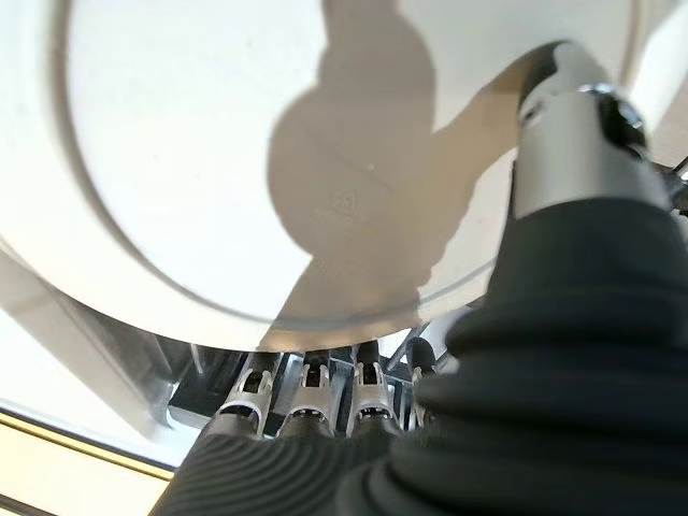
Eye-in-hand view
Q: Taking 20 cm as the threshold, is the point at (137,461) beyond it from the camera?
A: yep
